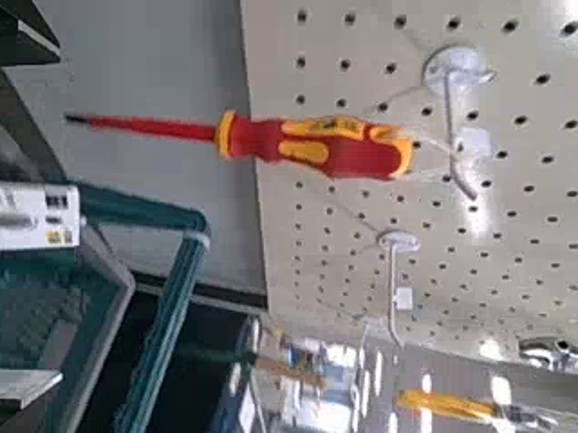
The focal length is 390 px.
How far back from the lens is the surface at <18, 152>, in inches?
Its depth is about 8.6in.
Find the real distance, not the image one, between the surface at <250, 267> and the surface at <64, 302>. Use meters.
Straight line: 0.238m.
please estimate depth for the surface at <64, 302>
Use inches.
Approximately 14.2in.
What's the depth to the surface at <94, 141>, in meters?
Roughly 0.403m from the viewpoint.
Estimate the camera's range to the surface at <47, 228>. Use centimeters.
About 24.7cm from the camera.
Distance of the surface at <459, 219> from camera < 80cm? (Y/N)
Y
